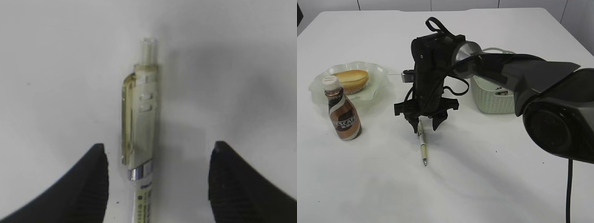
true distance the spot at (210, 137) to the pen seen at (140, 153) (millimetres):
33
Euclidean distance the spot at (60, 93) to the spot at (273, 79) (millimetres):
97
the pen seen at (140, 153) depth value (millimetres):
132
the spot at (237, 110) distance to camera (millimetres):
127
